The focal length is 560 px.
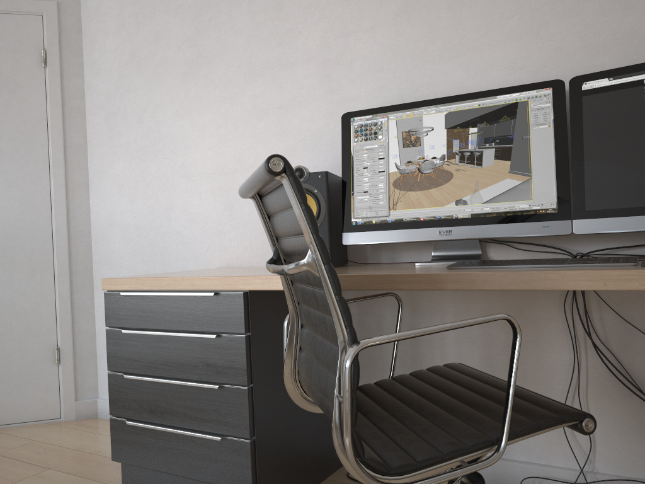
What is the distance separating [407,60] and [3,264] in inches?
85.8

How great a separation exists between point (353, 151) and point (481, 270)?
0.74m

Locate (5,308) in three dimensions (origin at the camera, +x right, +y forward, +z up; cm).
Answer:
(-158, 277, -33)

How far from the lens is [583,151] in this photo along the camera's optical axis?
160 centimetres

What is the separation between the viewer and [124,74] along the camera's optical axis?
273 cm

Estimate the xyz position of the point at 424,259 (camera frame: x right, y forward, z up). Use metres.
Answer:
(0.36, 1.97, -0.06)

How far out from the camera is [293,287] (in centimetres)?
140

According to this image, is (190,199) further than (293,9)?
Yes

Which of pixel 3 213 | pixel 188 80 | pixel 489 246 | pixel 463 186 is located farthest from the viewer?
pixel 3 213

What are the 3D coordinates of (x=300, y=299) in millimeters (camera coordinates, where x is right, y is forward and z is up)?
(-55, 1372, -142)

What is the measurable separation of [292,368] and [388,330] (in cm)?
70

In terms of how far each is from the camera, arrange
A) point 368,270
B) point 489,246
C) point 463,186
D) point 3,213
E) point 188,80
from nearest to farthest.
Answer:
point 368,270, point 463,186, point 489,246, point 188,80, point 3,213

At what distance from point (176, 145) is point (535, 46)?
1.57 m

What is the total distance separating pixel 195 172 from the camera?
2509mm

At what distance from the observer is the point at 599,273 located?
1156mm

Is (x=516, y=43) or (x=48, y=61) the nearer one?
(x=516, y=43)

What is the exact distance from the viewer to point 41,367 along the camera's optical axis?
281 centimetres

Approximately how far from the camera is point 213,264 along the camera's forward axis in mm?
2466

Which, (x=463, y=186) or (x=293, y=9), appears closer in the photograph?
(x=463, y=186)

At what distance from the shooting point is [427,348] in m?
1.97

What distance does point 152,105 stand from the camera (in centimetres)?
264

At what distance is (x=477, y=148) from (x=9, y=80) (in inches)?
93.1

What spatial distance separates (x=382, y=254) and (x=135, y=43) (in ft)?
5.37
